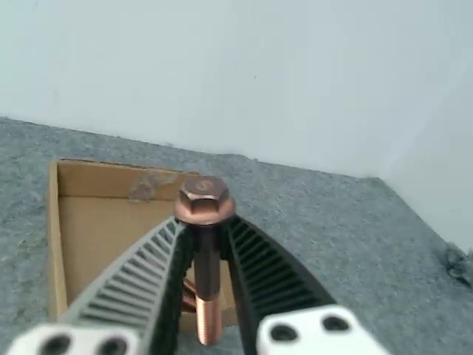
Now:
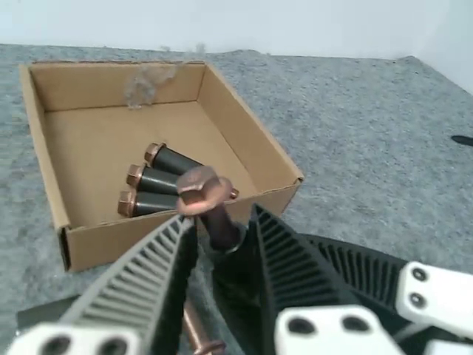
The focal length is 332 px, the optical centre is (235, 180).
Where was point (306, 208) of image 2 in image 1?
hidden
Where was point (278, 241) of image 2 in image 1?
on the gripper
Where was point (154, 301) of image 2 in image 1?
on the gripper
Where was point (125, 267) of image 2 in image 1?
on the gripper
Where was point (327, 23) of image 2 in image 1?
[308, 143]
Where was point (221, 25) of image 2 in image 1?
[220, 134]
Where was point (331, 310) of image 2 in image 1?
on the gripper
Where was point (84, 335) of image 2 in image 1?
on the gripper
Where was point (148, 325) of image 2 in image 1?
on the gripper
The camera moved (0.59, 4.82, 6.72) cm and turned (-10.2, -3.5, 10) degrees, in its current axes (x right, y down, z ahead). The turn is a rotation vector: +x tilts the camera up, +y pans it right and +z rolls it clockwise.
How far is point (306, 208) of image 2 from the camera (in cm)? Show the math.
In image 1: hidden, so can't triangulate
Depth ≈ 31.5 cm
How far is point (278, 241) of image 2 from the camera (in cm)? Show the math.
In image 1: it moves with the camera, so can't triangulate
Depth ≈ 10.4 cm
